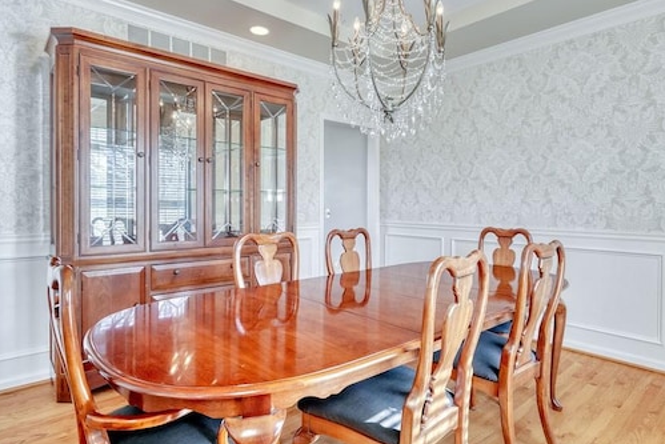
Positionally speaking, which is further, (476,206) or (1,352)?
(476,206)

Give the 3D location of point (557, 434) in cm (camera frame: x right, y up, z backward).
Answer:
(114, -107, -203)

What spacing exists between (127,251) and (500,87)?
3307 millimetres

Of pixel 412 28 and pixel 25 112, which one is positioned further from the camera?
pixel 25 112

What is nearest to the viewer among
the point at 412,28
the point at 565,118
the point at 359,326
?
the point at 359,326

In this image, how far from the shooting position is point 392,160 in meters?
4.71

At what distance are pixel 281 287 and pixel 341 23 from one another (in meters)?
2.52

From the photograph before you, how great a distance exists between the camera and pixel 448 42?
11.6 ft

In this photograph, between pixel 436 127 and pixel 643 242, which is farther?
pixel 436 127

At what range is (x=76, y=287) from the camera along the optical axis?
2424mm

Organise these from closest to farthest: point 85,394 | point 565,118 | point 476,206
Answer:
point 85,394 < point 565,118 < point 476,206

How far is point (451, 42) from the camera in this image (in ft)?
11.6

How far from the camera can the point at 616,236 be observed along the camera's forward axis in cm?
297

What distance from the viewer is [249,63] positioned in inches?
145

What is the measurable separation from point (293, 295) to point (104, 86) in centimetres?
177

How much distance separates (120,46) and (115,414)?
217 centimetres

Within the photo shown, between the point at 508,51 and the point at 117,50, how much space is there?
3090 mm

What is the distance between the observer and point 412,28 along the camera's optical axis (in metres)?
2.22

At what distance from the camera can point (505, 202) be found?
12.0ft

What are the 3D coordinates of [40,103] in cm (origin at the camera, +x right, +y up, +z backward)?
(-184, 75, -269)

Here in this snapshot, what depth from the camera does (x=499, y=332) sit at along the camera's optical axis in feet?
7.16

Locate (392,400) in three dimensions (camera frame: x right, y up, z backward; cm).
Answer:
(21, -61, -141)

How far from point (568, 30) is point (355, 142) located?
8.11 ft
